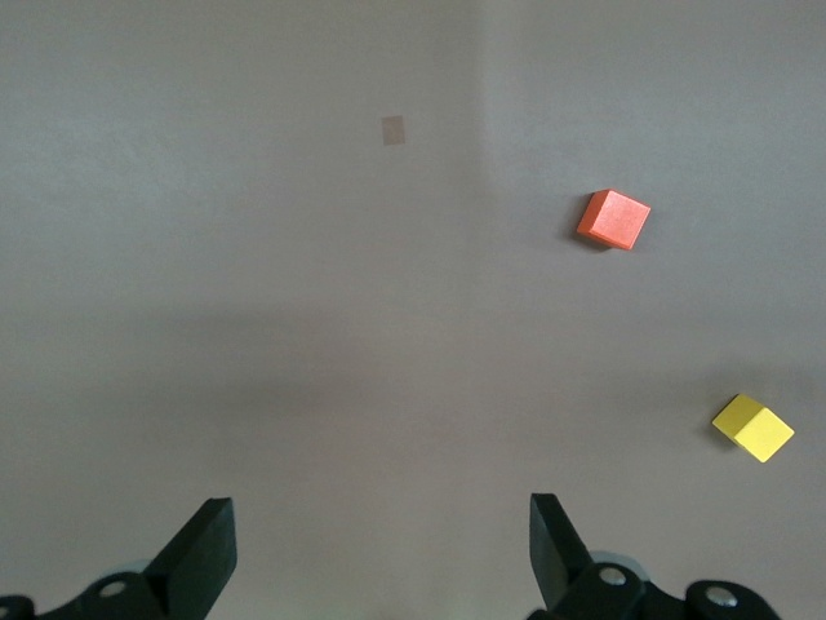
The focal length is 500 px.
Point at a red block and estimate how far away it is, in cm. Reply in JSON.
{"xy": [614, 216], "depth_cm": 52.0}
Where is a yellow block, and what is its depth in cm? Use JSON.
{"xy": [746, 423], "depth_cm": 56.5}
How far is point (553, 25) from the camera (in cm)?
52.9
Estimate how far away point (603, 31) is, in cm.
53.0
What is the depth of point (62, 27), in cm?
53.4
